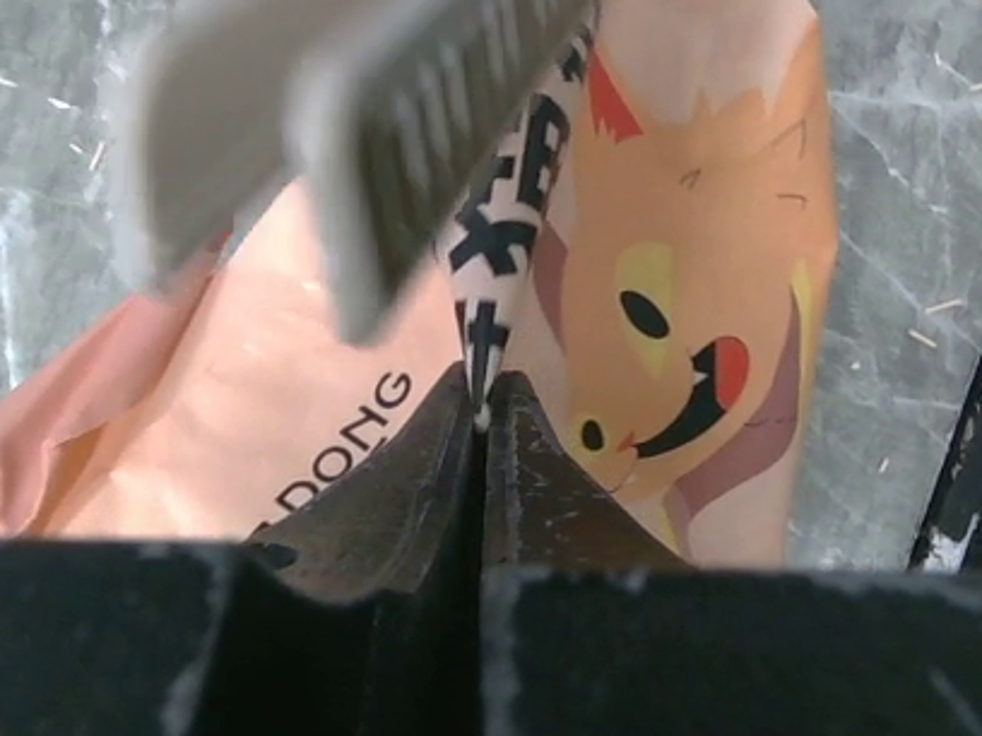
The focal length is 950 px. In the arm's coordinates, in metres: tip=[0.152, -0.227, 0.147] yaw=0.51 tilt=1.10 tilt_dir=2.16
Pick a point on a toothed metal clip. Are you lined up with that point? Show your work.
Toothed metal clip: at (463, 8)
Spot straight below the gripper: (491, 387)
Offset right in the picture ≈ 0.013 m, ignoring height (the point only appears left of the landing spot because of the viewpoint)
Offset up in the picture ≈ 0.024 m
Picture right, in the arm's axes = (cos(yaw), sin(yaw)) = (cos(0.51), sin(0.51)) = (0.873, 0.488)
Picture up, in the arm's axes = (-sin(yaw), cos(yaw)) = (-0.488, 0.873)
Move = offset right · picture right + offset up · picture up = 0.013 · (0.873, 0.488) + 0.024 · (-0.488, 0.873) = (0.000, 0.027) m
New position = tip + move = (0.152, -0.227) + (0.000, 0.027) = (0.152, -0.200) m
Length of the move = √(0.000² + 0.027²) = 0.027 m
Lined up (within 0.02 m)? 0.027 ≥ 0.02, so no
